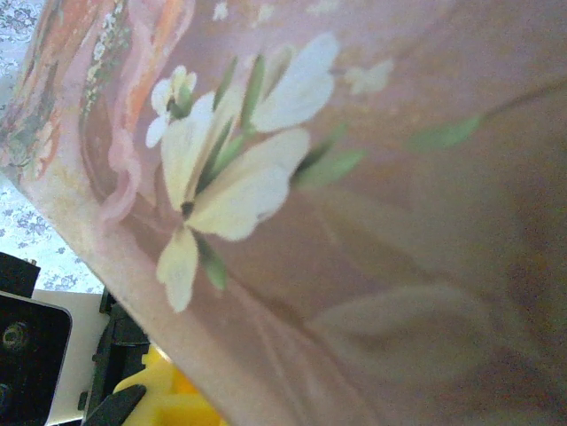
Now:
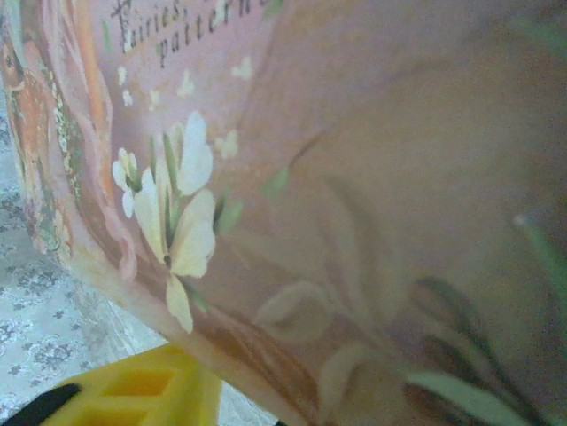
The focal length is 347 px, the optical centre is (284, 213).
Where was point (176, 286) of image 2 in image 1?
moved
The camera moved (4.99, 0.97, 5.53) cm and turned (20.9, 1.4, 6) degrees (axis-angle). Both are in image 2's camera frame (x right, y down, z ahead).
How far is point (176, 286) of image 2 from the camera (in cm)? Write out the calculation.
Same point in image 1: it moved, so can't triangulate
Estimated depth ≈ 5.9 cm
